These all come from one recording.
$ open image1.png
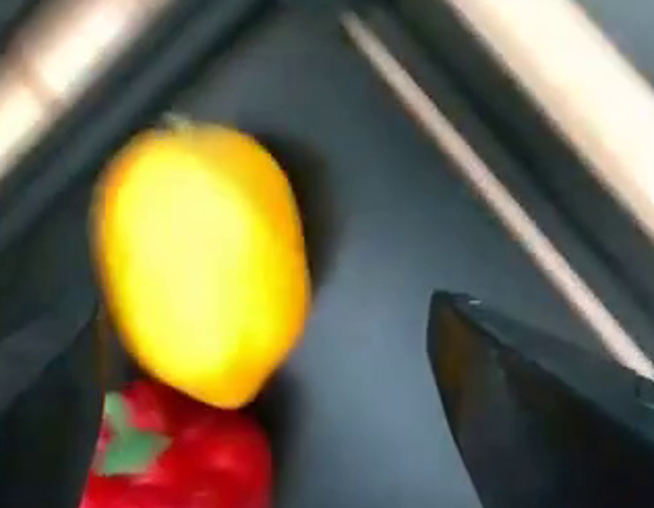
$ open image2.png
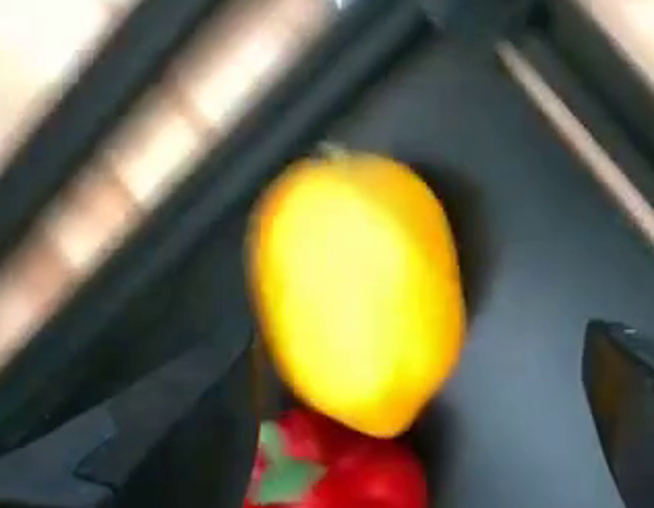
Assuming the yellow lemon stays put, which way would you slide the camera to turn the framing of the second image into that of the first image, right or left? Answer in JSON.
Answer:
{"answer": "right"}
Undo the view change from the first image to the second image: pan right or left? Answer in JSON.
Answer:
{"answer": "right"}
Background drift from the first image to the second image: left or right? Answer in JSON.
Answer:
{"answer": "right"}
